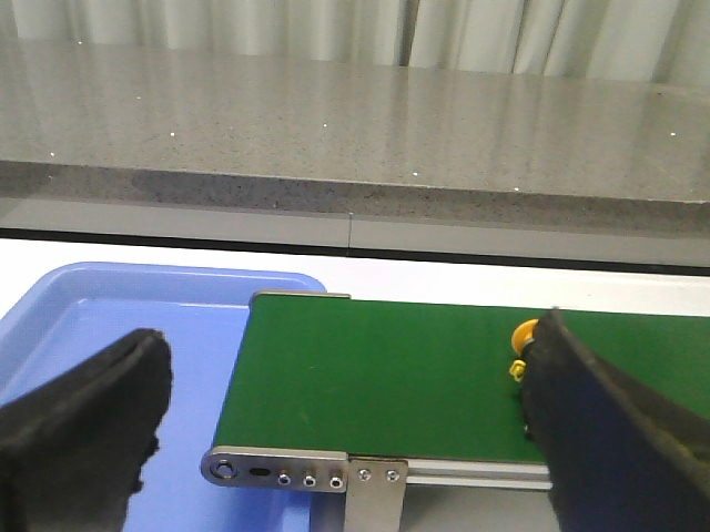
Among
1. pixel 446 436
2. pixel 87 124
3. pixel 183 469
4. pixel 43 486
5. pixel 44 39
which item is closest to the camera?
pixel 43 486

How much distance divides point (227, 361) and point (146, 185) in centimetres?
23.4

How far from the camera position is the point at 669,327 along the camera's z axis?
42.7 centimetres

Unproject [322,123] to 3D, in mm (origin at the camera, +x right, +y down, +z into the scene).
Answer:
(-46, -162, 749)

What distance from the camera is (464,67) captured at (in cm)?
108.8

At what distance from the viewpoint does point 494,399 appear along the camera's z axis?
351 mm

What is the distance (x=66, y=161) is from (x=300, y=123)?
29.2cm

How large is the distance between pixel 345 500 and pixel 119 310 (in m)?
0.30

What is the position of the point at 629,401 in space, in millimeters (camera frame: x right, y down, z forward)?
(41, 24, 82)

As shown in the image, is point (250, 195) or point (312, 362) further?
point (250, 195)

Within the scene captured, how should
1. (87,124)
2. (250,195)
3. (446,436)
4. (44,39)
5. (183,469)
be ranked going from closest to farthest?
(446,436), (183,469), (250,195), (87,124), (44,39)

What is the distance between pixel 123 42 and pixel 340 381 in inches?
39.25

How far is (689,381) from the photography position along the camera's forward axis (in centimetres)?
37.5

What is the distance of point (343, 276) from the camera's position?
593mm

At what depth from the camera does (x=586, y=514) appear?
0.09 m

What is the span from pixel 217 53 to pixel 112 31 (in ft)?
0.68

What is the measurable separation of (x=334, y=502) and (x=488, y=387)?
0.12 m

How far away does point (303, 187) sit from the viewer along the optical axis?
58.5 centimetres

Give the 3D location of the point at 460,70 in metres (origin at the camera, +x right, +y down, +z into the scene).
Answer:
(0.210, -0.342, 1.092)

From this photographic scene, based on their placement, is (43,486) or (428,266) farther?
(428,266)

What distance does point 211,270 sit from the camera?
1.741ft

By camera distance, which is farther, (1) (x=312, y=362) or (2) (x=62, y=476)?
(1) (x=312, y=362)

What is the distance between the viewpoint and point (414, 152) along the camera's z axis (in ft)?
2.19
